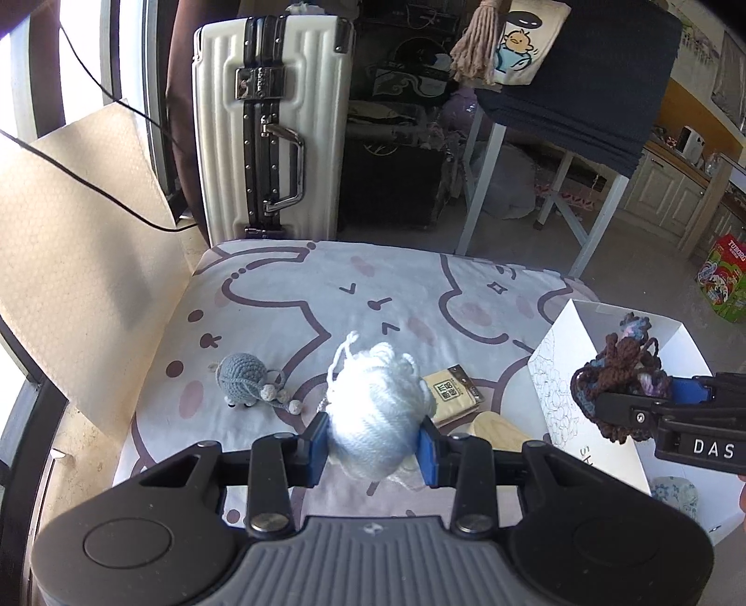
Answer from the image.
Query: Work out whether the grey crocheted mouse seen at (245,383) or the white yarn ball seen at (379,398) is the more distant one.
Result: grey crocheted mouse
Query: Ignore everything else; how wide is the white yarn ball seen at (379,398)? Answer in cm. Digits only.
Result: 4.0
